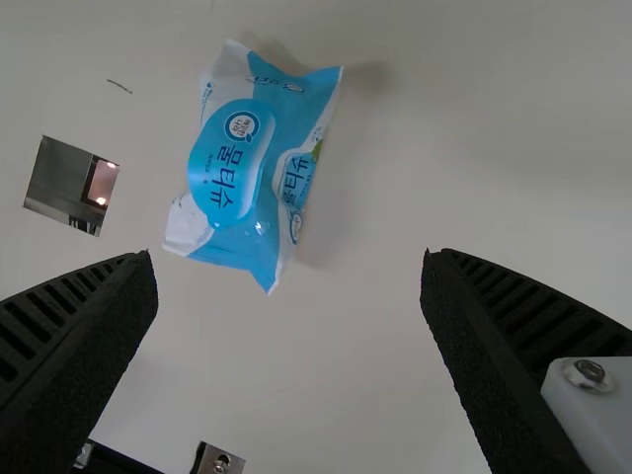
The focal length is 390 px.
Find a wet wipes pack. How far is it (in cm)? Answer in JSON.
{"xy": [264, 118], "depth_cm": 23.1}
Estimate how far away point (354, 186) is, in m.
0.28
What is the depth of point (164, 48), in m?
0.29
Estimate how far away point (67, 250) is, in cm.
31.3
